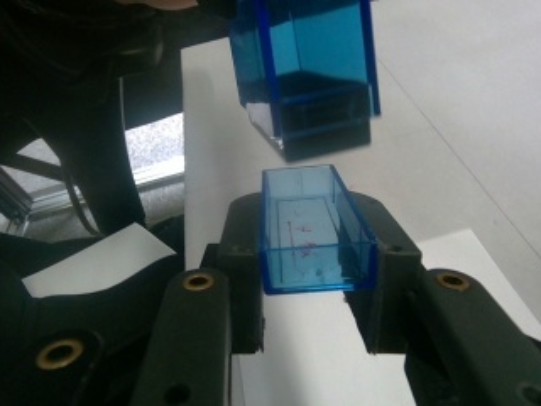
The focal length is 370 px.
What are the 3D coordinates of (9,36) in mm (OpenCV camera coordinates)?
(-186, -119, 259)

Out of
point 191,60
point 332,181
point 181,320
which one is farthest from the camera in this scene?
point 191,60

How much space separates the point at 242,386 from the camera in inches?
7.23

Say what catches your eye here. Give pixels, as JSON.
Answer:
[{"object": "clear blue cap", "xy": [316, 229]}]

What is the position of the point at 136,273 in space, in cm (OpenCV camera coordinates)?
(-10.3, 5.4, 28.1)

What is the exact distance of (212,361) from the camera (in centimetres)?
5.2

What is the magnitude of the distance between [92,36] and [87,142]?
0.409ft

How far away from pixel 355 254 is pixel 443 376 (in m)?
0.027

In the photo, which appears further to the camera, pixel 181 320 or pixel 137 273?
pixel 137 273

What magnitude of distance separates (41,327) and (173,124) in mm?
1372

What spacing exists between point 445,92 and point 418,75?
0.111ft

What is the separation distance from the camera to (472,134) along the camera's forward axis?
267mm

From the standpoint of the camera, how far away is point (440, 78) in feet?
1.039

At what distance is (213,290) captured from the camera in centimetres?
6.9

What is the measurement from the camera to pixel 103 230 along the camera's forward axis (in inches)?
18.79

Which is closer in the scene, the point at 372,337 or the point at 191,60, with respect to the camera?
the point at 372,337

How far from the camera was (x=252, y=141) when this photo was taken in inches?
12.22

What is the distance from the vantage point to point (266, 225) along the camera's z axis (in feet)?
0.300
